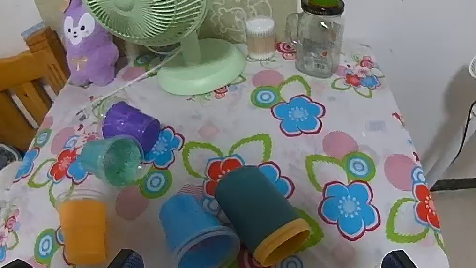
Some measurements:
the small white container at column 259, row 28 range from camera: 48 cm
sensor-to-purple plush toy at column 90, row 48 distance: 46 cm
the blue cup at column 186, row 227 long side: 9 cm
